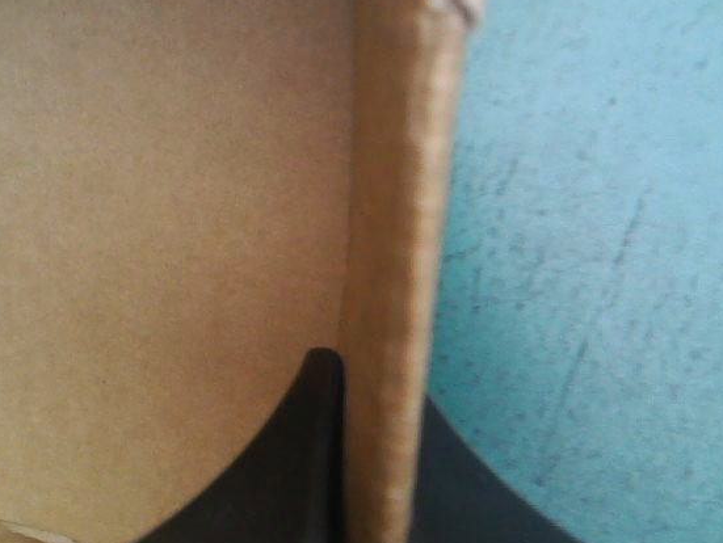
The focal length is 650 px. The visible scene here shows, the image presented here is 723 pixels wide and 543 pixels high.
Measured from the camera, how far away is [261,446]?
0.087m

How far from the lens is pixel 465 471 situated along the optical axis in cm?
8.2

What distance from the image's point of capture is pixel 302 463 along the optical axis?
82mm

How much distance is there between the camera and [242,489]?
0.076 m

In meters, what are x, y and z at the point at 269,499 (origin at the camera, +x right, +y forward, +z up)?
(-0.010, 0.075, -0.025)

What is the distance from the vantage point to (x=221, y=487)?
0.077 meters

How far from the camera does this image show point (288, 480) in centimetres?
7.9

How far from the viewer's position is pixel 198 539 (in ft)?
0.215

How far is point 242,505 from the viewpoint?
0.073m

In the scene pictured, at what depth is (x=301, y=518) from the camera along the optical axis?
0.070 meters

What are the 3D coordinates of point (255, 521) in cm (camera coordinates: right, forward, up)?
(-1.1, 7.0, -2.6)
